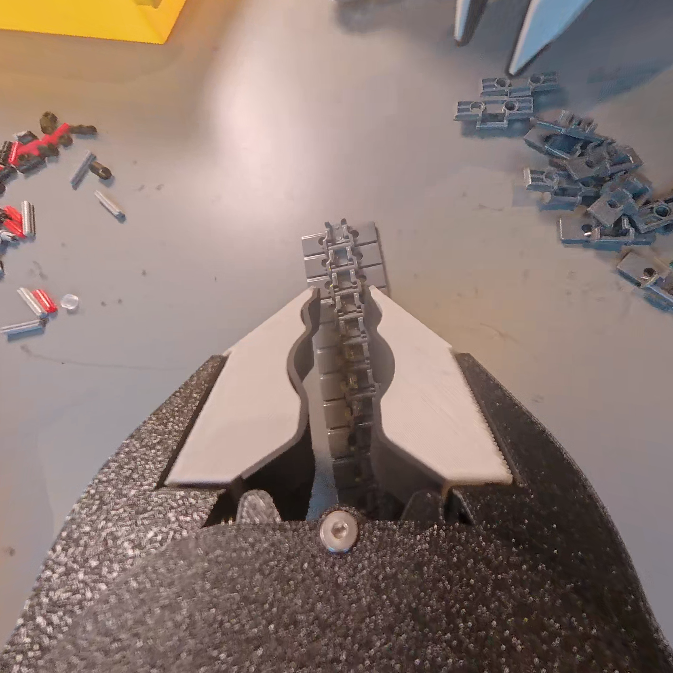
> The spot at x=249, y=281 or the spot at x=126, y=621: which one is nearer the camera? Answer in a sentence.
In the comparison between the spot at x=249, y=281 and the spot at x=126, y=621, the closer to the camera is the spot at x=126, y=621.
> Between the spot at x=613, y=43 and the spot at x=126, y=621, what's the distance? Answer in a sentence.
The Euclidean distance from the spot at x=613, y=43 to the spot at x=126, y=621 measures 281 millimeters.
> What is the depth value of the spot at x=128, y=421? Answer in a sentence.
The spot at x=128, y=421 lies at roughly 167 millimeters from the camera.
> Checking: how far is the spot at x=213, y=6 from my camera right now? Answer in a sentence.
Relative to the camera, the spot at x=213, y=6 sits at a depth of 216 millimeters.
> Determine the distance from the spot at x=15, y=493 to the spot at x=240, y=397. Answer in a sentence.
Taking depth into account, the spot at x=15, y=493 and the spot at x=240, y=397 are 170 millimeters apart.
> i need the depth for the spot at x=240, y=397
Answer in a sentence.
Along the camera's viewing axis, the spot at x=240, y=397 is 83 millimeters out.
